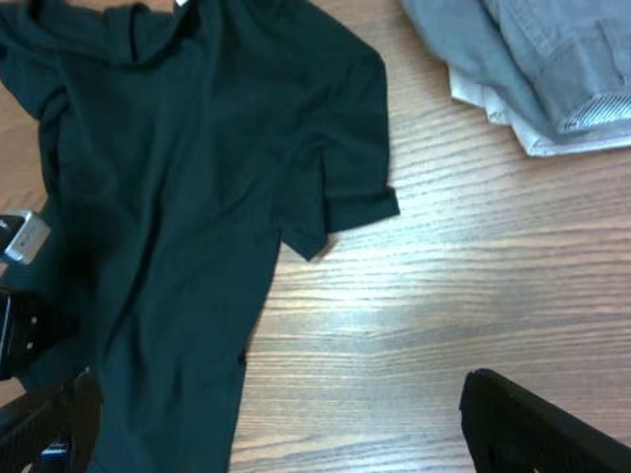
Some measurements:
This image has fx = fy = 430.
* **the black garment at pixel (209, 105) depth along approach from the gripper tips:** 38 cm
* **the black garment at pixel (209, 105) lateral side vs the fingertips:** Left
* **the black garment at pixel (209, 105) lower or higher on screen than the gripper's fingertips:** Higher
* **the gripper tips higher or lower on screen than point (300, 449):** Higher
